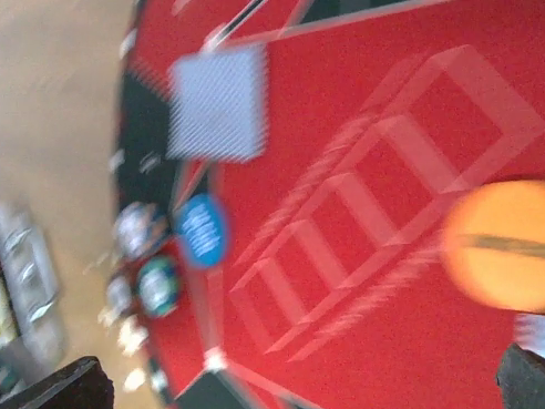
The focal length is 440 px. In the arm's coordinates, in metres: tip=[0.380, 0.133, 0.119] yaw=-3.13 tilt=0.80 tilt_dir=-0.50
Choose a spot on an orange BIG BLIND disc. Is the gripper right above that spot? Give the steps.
Orange BIG BLIND disc: pixel (525, 242)
Going straight down, the gripper lands at: (478, 291)
Error right in the image ~ 0.017 m
Error up in the image ~ 0.021 m
Image right, in the arm's axes = (cos(yaw), sin(yaw)) = (cos(-3.13), sin(-3.13)) = (-1.000, -0.012)
Image up, in the arm's axes = (-sin(yaw), cos(yaw)) = (0.012, -1.000)
Move = error right * image right + error up * image up = 0.017 * (-1.000, -0.012) + 0.021 * (0.012, -1.000) = (-0.017, -0.021) m
Goal = tip + move = (0.380, 0.133) + (-0.017, -0.021) = (0.363, 0.112) m
Distance to move = sqrt((-0.017)**2 + (-0.021)**2) = 0.027 m
Lined up (within 0.02 m)? 0.027 >= 0.02, so no
